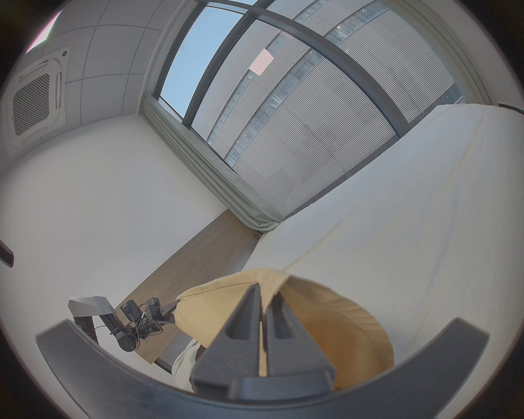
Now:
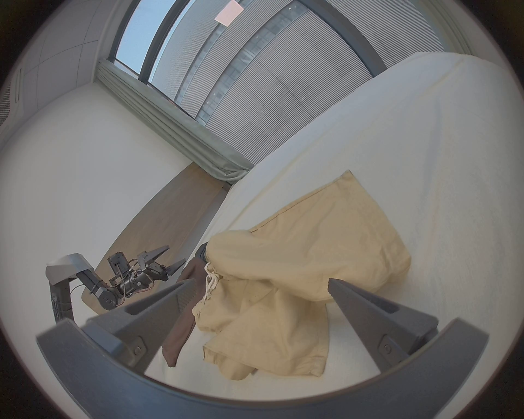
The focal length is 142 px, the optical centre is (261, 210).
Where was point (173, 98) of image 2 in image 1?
[213, 147]
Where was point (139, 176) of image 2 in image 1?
[178, 217]
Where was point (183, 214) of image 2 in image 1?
[216, 259]
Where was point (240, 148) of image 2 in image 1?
[272, 200]
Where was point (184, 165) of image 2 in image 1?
[220, 211]
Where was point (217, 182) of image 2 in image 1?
[249, 230]
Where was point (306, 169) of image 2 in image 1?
[341, 249]
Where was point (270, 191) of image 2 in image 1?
[307, 261]
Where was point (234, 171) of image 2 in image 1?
[266, 222]
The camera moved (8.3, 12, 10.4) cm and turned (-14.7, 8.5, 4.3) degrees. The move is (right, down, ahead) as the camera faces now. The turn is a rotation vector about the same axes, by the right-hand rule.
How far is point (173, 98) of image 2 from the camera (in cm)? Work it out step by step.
In image 1: (213, 147)
Lens distortion: too large to triangulate
Depth ≈ 100.8 cm
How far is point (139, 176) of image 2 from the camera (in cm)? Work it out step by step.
In image 1: (178, 217)
Lens distortion: too large to triangulate
Depth ≈ 91.5 cm
